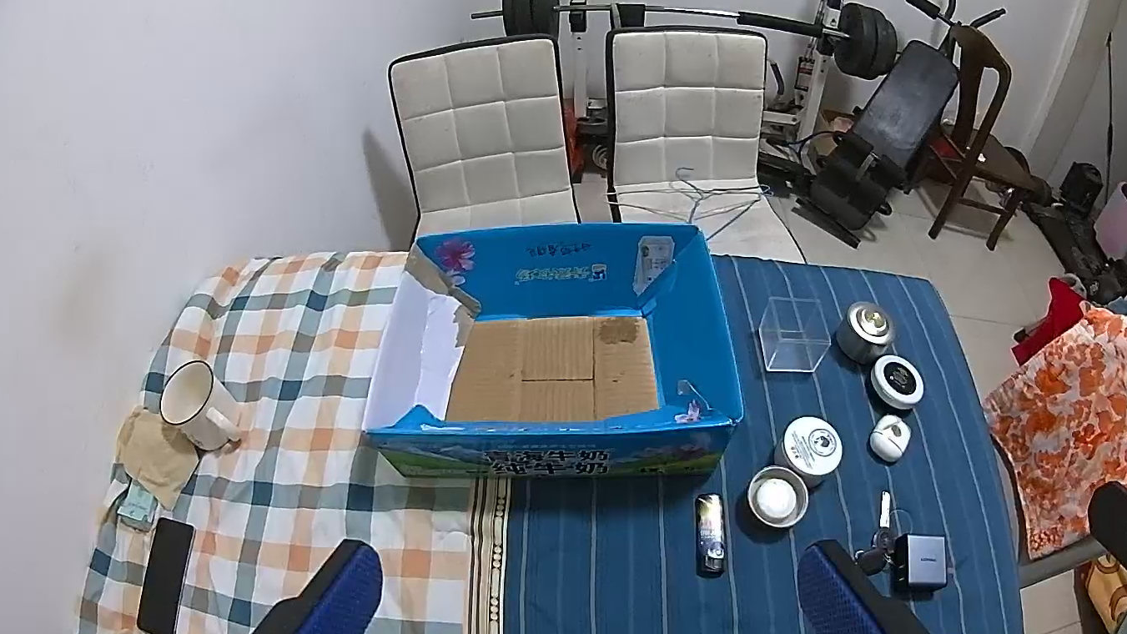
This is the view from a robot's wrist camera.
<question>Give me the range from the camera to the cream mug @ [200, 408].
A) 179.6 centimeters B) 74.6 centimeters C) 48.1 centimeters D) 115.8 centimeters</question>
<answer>C</answer>
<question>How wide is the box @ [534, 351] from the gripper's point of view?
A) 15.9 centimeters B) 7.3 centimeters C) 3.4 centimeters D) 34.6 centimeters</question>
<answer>D</answer>
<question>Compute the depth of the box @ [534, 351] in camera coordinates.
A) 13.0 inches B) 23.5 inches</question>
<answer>B</answer>
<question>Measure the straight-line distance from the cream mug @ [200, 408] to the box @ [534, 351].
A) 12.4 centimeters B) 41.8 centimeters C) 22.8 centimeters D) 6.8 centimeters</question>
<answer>B</answer>
